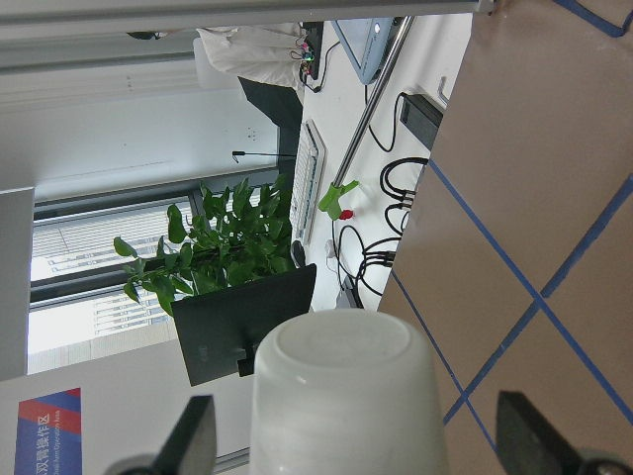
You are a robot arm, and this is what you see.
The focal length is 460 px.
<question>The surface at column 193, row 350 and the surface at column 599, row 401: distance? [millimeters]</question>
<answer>Best guess: 874 millimeters.</answer>
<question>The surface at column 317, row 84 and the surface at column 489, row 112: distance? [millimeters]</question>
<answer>Best guess: 733 millimeters.</answer>
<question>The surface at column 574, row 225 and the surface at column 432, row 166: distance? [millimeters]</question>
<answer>Best guess: 229 millimeters.</answer>
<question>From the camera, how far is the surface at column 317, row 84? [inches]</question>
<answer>It's 45.6 inches away.</answer>
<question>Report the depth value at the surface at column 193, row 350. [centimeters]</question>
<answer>The surface at column 193, row 350 sits about 109.2 centimeters away.</answer>
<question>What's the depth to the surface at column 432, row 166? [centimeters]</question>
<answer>It's roughly 61.7 centimeters from the lens.</answer>
